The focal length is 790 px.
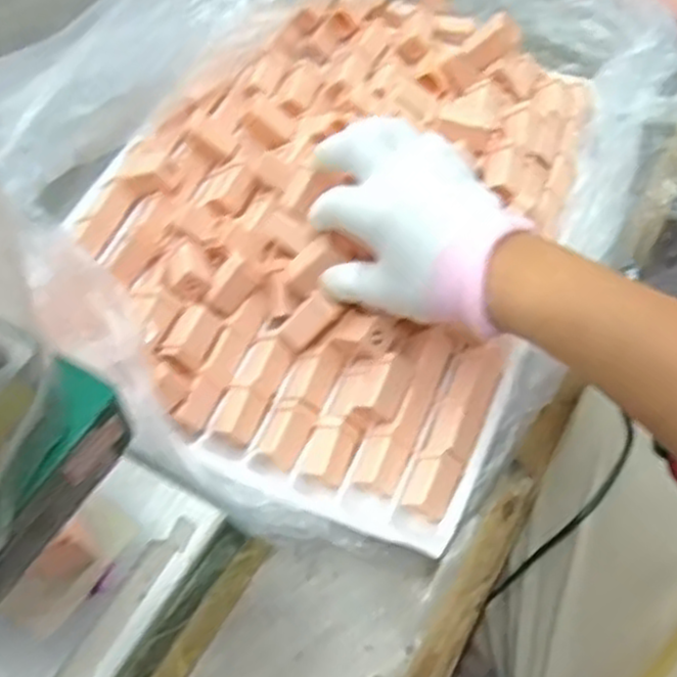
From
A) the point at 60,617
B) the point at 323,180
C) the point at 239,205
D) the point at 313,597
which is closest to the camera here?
the point at 60,617

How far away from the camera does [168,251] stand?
501 mm

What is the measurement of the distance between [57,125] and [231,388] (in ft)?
0.727

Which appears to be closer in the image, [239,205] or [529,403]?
[529,403]

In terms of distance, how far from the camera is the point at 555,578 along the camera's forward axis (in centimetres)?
50.4

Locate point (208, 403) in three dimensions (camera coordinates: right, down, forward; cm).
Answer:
(-7.5, 3.7, 45.6)

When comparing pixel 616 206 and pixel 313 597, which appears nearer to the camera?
pixel 313 597

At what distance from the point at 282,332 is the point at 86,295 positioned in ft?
0.362

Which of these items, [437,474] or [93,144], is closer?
[437,474]

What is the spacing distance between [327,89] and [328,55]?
5.6 centimetres

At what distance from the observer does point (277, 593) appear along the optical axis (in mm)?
420

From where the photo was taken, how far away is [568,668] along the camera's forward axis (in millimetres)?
473

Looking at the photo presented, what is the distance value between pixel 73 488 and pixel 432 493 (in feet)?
0.668

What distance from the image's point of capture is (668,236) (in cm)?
49.2

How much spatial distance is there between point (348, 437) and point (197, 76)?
11.65 inches

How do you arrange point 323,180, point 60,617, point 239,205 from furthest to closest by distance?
point 239,205
point 323,180
point 60,617

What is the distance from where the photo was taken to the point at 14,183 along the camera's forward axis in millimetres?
525

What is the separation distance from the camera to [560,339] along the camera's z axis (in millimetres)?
375

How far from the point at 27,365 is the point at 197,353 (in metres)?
0.213

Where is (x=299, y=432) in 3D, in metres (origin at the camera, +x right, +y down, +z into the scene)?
(-0.022, 0.053, 0.446)

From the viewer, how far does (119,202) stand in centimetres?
52.4

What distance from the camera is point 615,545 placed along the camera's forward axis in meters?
0.494

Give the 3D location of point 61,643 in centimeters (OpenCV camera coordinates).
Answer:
(-12.7, 14.1, 36.6)
